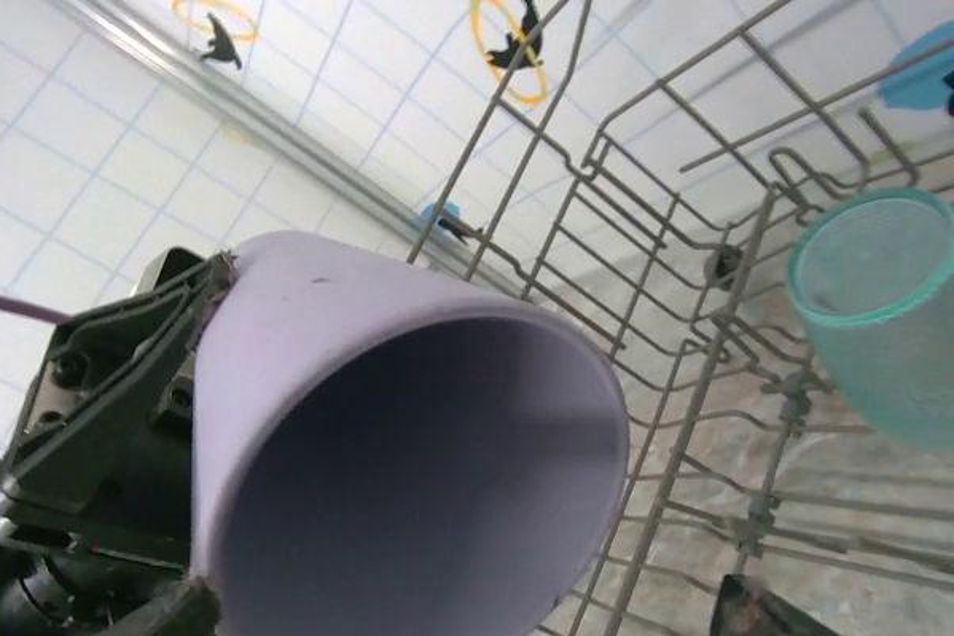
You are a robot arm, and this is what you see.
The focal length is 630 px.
If I flick the teal cup at column 883, row 313 sideways toward whichever left-or-right border of the image is closest, does it go left or right?

right

Moving your eyes downward from the top of the picture, which do you hit first: the teal cup at column 883, row 313 or the lavender cup at column 414, row 509?

the teal cup

